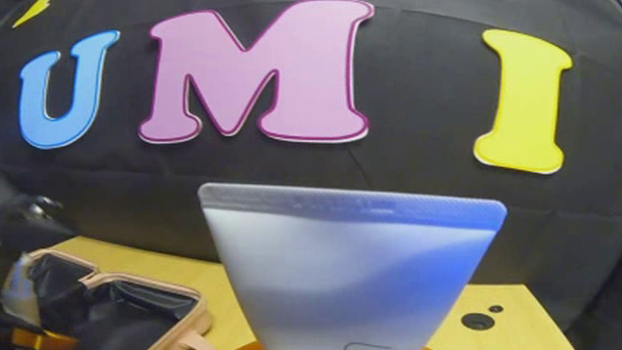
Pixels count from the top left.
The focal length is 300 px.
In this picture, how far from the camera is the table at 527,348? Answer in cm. 25.7
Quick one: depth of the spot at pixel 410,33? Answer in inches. 13.6
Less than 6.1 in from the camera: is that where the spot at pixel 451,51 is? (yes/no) no
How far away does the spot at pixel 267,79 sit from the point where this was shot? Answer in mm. 389
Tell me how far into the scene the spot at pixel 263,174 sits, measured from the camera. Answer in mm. 440
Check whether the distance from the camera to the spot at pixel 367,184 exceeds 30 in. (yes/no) no
